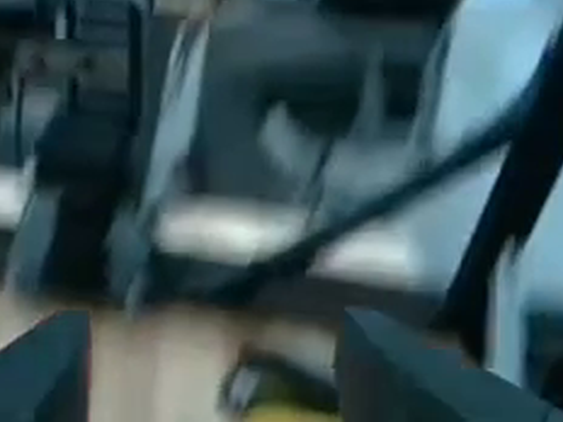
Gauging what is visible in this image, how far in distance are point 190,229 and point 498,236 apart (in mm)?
293

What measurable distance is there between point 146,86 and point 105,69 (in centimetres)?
1.8

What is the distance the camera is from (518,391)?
0.268 ft

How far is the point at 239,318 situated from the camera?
0.76m

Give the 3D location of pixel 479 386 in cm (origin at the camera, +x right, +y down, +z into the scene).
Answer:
(1.9, 1.8, 8.3)

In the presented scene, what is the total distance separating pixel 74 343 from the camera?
87 millimetres

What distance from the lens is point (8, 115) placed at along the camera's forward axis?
11.60 inches

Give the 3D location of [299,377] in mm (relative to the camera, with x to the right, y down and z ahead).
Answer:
(12, 135, 648)

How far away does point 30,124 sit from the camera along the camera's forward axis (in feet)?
0.98

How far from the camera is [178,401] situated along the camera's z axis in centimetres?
64.3

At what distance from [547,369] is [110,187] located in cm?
45.5

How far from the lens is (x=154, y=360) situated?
676 millimetres

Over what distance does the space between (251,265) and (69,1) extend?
500mm

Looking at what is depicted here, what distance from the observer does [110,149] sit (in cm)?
66.2

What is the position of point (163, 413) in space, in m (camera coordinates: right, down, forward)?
(-0.095, 0.163, 0.624)

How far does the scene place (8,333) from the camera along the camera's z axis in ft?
2.15
